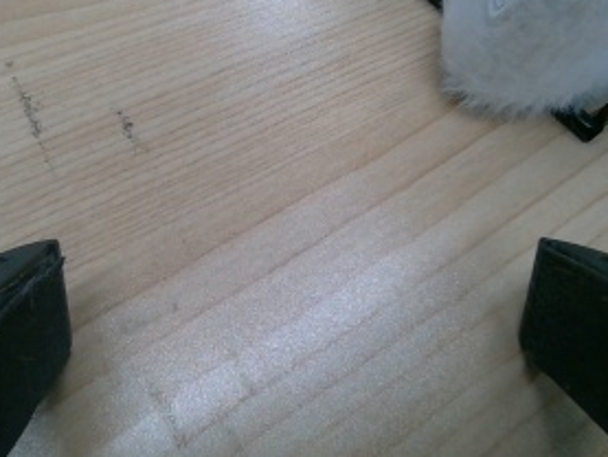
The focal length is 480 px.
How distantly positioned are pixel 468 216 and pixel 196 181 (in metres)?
0.07

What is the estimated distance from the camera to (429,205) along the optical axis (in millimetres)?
117

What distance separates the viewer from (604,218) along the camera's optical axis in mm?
120

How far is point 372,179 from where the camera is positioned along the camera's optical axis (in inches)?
4.68

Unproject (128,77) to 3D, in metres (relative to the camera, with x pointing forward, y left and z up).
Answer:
(0.126, 0.048, 0.041)

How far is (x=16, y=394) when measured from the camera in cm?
6.5

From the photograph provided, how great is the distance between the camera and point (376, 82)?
0.435ft

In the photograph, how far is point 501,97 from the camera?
0.411ft

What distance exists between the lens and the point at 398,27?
143 mm

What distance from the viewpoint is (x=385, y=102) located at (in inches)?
5.11

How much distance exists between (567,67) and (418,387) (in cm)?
7.9

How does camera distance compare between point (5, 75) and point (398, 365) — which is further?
point (5, 75)

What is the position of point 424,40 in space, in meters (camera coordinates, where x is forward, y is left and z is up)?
(0.141, -0.034, 0.053)

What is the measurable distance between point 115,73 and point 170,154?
1.26 inches

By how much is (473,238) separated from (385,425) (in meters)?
0.05

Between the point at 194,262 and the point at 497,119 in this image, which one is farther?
the point at 497,119

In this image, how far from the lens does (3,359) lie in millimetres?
62

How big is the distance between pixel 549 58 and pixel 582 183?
31 mm

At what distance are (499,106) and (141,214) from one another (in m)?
0.09

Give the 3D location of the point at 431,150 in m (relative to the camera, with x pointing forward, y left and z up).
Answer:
(0.124, -0.031, 0.019)
